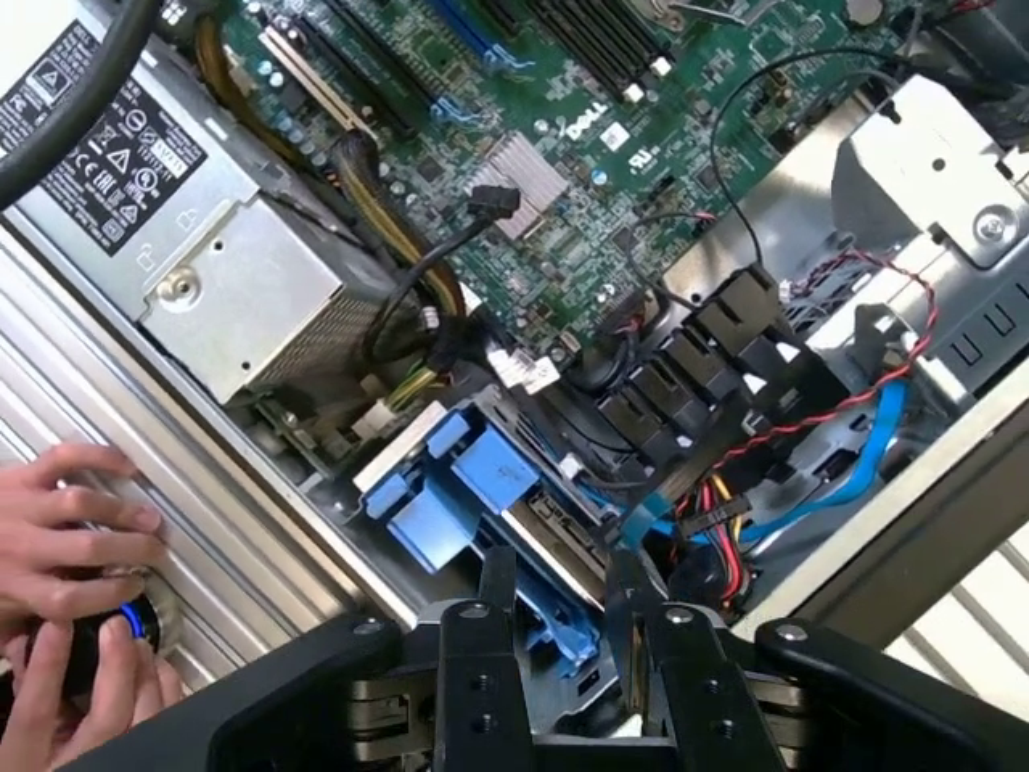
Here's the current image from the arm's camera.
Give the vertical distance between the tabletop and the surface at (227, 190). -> 16.6 cm
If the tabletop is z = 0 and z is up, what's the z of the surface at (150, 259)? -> 16.7 cm
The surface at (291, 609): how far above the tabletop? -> 0.0 cm
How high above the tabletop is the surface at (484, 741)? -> 32.0 cm
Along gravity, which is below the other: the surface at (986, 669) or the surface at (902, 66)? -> The surface at (986, 669)
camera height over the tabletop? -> 38.8 cm
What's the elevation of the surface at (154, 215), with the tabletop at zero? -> 16.7 cm
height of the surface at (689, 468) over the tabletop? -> 18.9 cm
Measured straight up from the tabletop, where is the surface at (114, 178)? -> 16.6 cm
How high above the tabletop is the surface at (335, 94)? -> 2.7 cm
